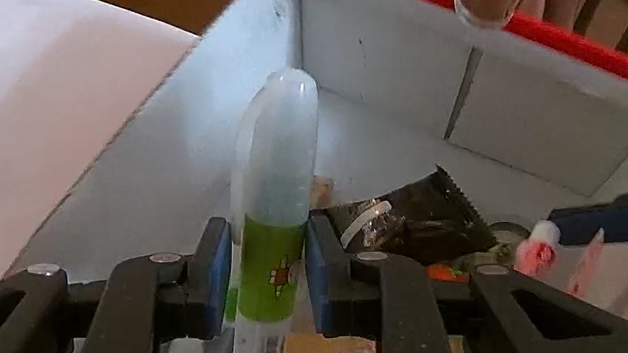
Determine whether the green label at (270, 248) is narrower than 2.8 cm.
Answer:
Yes
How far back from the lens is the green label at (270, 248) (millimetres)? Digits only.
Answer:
130
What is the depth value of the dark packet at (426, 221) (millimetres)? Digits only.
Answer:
229
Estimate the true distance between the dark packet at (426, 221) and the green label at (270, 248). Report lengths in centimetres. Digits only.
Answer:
12.1
